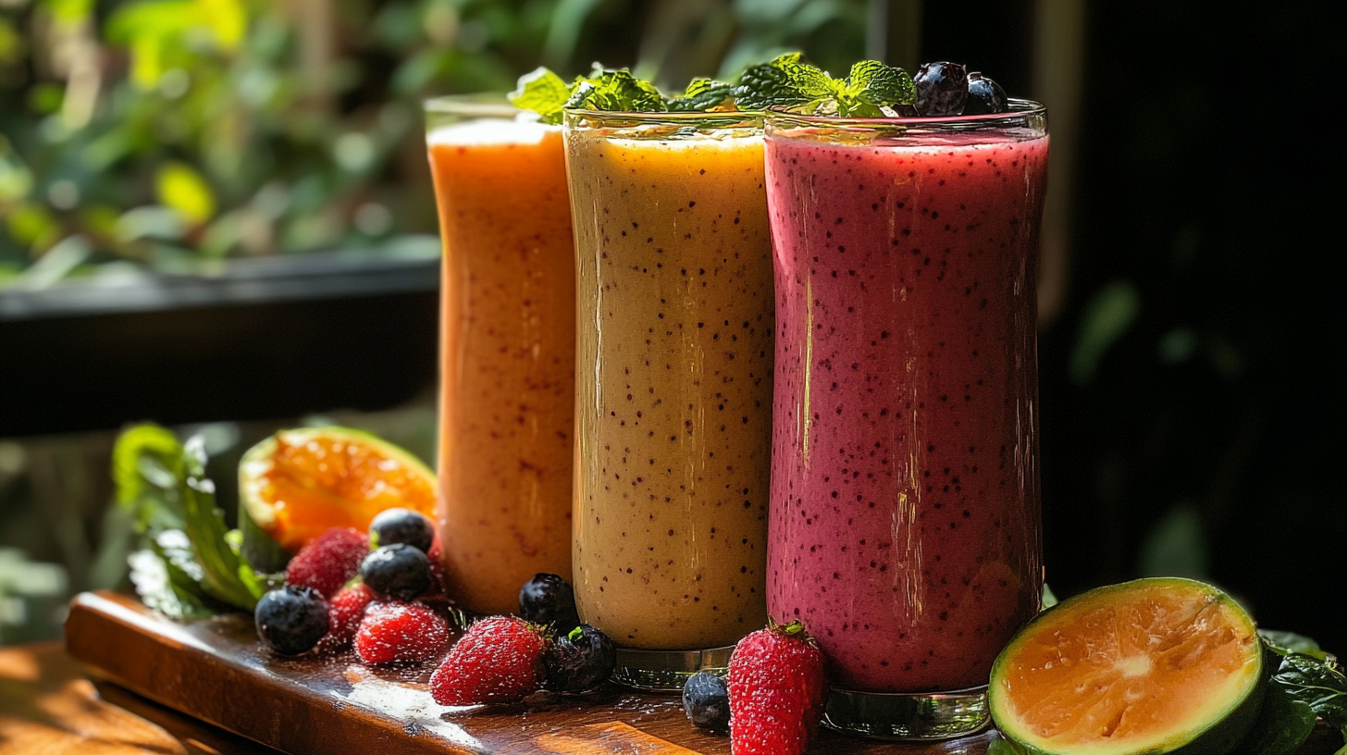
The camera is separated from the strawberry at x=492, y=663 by 55.0 cm.
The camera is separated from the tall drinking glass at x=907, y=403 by 52.0 cm.
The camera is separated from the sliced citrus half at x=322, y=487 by 67.2 cm.
